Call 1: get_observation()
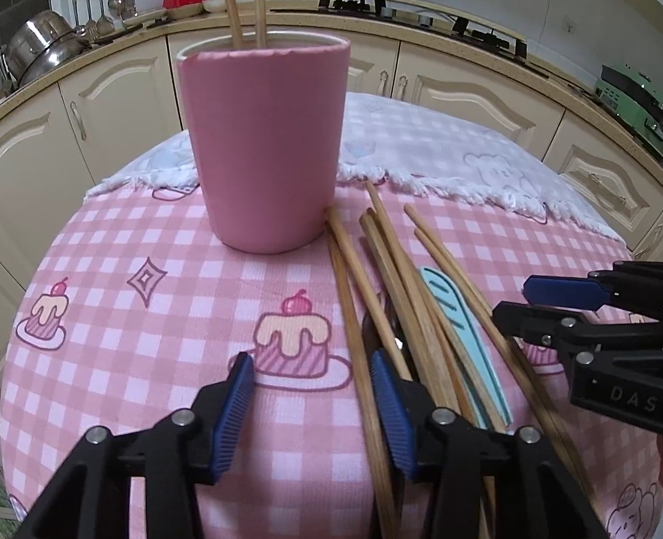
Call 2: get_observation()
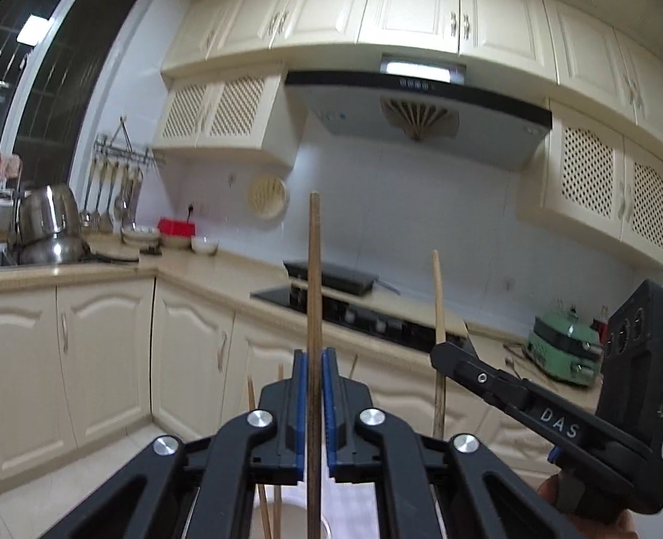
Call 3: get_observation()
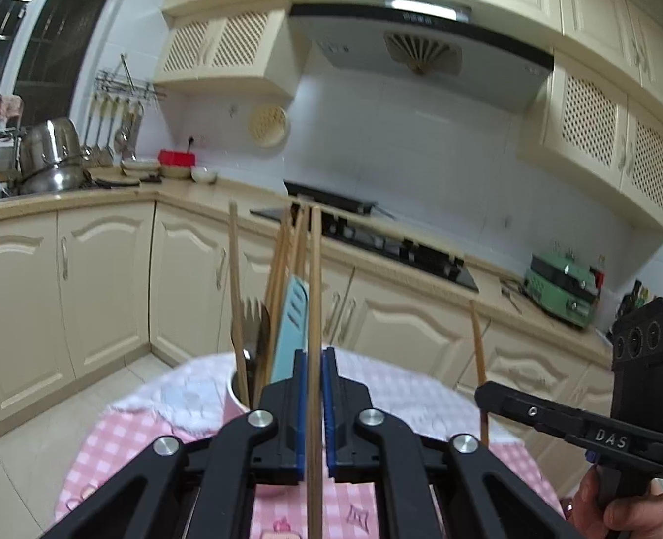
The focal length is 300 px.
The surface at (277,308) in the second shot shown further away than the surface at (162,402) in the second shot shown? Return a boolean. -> False
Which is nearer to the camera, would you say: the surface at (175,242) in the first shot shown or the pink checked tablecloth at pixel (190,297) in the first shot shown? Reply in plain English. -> Between the surface at (175,242) in the first shot shown and the pink checked tablecloth at pixel (190,297) in the first shot shown, the one closer to the camera is the pink checked tablecloth at pixel (190,297) in the first shot shown.
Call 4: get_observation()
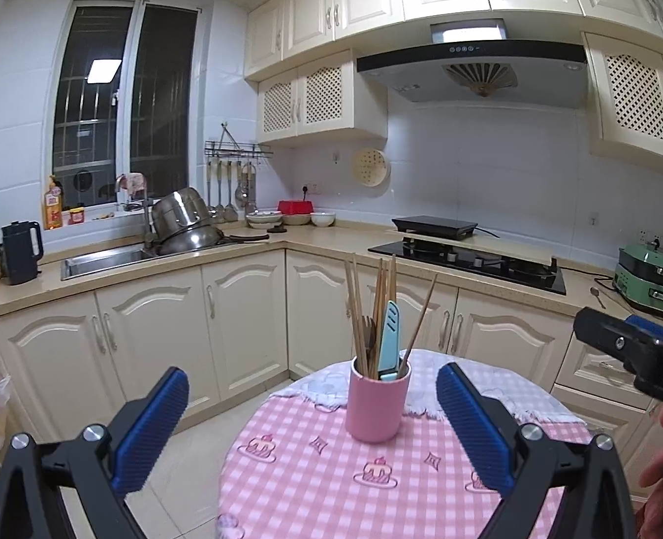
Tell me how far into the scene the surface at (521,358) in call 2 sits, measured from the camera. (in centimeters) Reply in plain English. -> Seen from the camera, the surface at (521,358) in call 2 lies at a depth of 93.3 cm.
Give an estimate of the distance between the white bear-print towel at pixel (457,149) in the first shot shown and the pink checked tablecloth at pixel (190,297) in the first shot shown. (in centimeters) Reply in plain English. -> A straight line from the white bear-print towel at pixel (457,149) in the first shot shown to the pink checked tablecloth at pixel (190,297) in the first shot shown would be 27.0 cm long.
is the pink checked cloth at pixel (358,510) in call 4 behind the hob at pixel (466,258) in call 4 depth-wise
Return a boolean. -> False
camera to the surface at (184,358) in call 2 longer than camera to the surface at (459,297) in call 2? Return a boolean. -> False
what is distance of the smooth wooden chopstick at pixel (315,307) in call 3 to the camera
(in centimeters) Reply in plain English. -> The smooth wooden chopstick at pixel (315,307) in call 3 sits 13.6 cm from the camera.
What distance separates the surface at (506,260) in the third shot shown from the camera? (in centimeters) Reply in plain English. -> The depth of the surface at (506,260) in the third shot shown is 119.2 cm.
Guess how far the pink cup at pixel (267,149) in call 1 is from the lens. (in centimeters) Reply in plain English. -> The camera sees the pink cup at pixel (267,149) in call 1 at a depth of 11.8 cm.
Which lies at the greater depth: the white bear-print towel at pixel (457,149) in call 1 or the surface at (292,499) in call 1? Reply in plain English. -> Measured from the camera, the farther of the white bear-print towel at pixel (457,149) in call 1 and the surface at (292,499) in call 1 is the white bear-print towel at pixel (457,149) in call 1.
